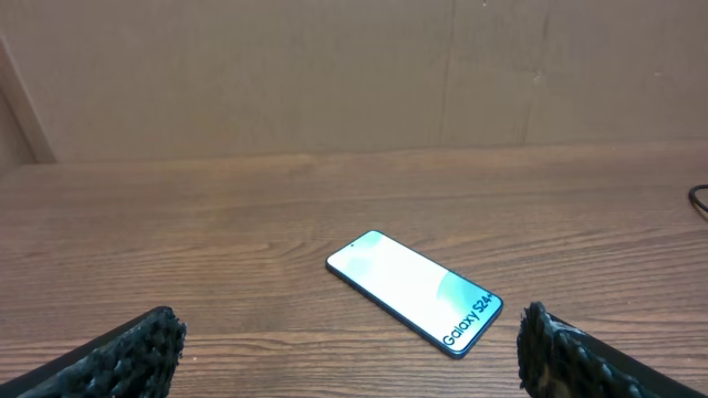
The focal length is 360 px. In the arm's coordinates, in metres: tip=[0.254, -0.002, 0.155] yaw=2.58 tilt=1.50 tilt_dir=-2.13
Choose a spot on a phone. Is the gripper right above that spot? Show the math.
Phone: pixel (431, 299)
Where the gripper would land: below the image
Gap right in the image: about 0.065 m
Gap up in the image: about 0.161 m
Image right, in the arm's axes = (cos(yaw), sin(yaw)) = (cos(2.58), sin(2.58)) = (-0.846, 0.533)
Image up, in the arm's axes = (-sin(yaw), cos(yaw)) = (-0.533, -0.846)
Move = gap right * image right + gap up * image up = 0.065 * (-0.846, 0.533) + 0.161 * (-0.533, -0.846) = (-0.141, -0.102) m
Goal = tip + move = (0.254, -0.002) + (-0.141, -0.102) = (0.113, -0.104) m
Length of the move = sqrt((-0.141)^2 + (-0.102)^2) = 0.174 m
Lined up (within 0.02 m)? 0.174 >= 0.02, so no
